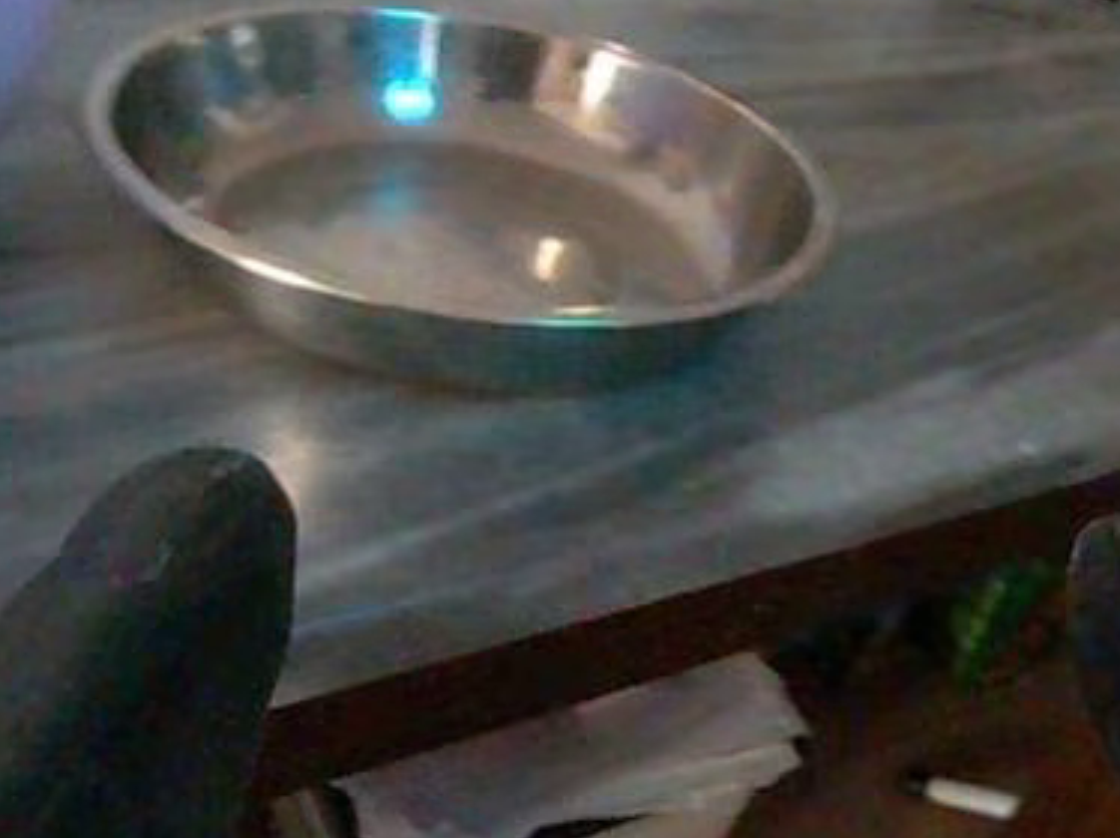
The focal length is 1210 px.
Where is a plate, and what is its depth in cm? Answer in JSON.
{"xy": [456, 187], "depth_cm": 29.1}
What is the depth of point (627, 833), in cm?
77.4
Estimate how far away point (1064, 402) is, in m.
0.283
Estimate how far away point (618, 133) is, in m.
0.316
